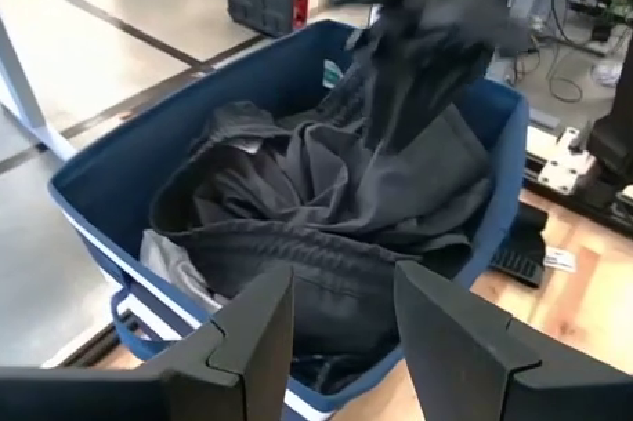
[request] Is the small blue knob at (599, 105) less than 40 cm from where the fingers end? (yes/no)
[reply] I can't tell, because I don't see any small blue knob.
[request] Locate a dark garment with one point.
[reply] (423, 166)
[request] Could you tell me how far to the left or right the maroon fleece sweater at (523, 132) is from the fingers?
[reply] I can't find the maroon fleece sweater in this picture.
